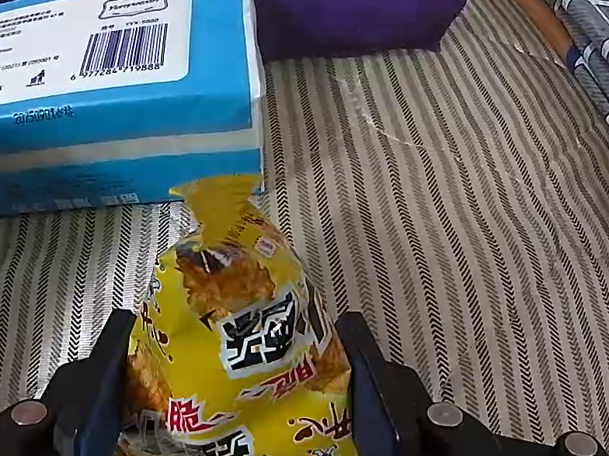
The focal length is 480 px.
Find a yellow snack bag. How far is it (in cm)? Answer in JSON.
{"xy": [238, 364], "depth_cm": 8.9}
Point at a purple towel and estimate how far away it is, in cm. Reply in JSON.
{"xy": [384, 7], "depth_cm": 20.8}
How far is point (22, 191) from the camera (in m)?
0.179
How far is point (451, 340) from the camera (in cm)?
14.7
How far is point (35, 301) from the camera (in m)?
0.169
